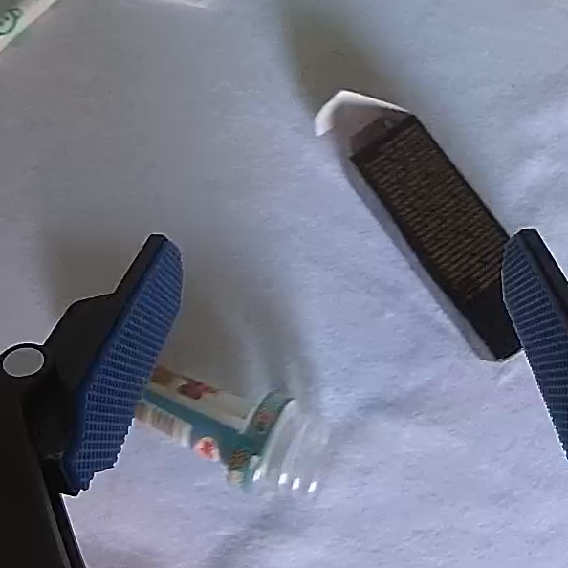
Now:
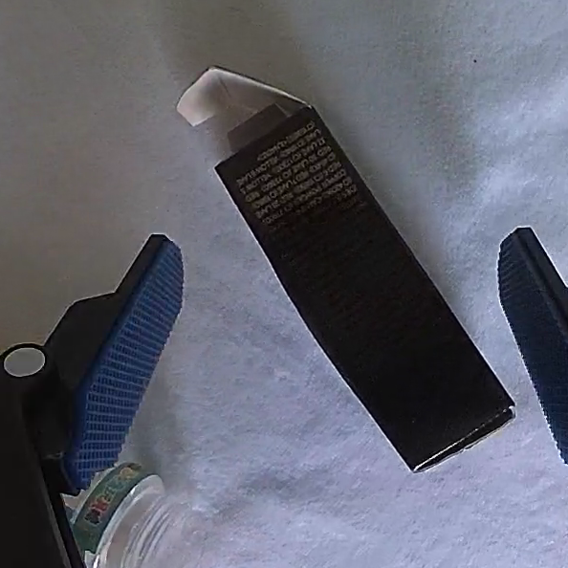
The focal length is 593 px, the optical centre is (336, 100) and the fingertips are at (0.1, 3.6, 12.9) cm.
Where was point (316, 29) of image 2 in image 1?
[401, 65]
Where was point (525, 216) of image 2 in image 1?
[554, 193]
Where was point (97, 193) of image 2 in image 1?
[238, 192]
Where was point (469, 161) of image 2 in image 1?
[514, 155]
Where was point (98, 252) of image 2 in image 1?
[240, 235]
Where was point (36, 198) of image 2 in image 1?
[184, 197]
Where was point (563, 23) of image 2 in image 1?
out of view
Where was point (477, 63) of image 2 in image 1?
[515, 87]
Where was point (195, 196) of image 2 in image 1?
[318, 188]
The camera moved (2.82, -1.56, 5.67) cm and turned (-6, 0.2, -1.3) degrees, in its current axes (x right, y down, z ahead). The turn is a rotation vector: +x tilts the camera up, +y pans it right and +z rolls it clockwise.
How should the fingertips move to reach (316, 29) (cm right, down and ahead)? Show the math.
Same point in image 1: (401, 65)
Lens distortion: small
Without the rotation = (401, 65) rotated by (6, -0.2, 1.3) degrees = (401, 4)
Disparity in x = 401 - 316 = 85 px
Pixels from centre = 401 - 336 = 65 px
Depth = (focal length * move right - pixels from centre * move ahead) / disparity = (593 * 2.82 - 65 * 5.67) / 85 = (1672.26 - 368.55) / 85 = 1303.71 / 85 = 15.3 cm
Right of the camera = (x - centre x) * depth / focal length = (316 - 336) * 15.3 / 593 = -0.5 cm
Down from the camera = (y - centre y) * depth / focal length = (29 - 100) * 15.3 / 593 = -1.8 cm
Offset = (right, down, depth) - fingertips = (-0.5, -1.8, 15.3) - (0.1, 3.6, 12.9) = (-0.6, -5.4, 2.4) cm
Between the fingers? no
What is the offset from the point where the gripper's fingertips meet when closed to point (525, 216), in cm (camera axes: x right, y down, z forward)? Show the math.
Same point in image 1: (554, 193)
Lens distortion: large, but it has little effect on this depth
Without the rotation = (554, 193) rotated by (6, -0.2, 1.3) degrees = (548, 135)
Disparity in y = 135 - 216 = -81 px
Pixels from centre = 135 - 100 = 35 px
Depth = (focal length * move down - pixels from centre * move ahead) / disparity = (593 * (-1.56) - 35 * 5.67) / (-81) = (-925.08 - 198.45) / (-81) = -1123.53 / (-81) = 13.9 cm
Right of the camera ~ 4.6 cm
Down from the camera ~ 2.9 cm
Offset = (right, down, depth) - fingertips = (4.6, 2.9, 13.9) - (0.1, 3.6, 12.9) = (4.5, -0.7, 1.0) cm
Between the fingers? maybe
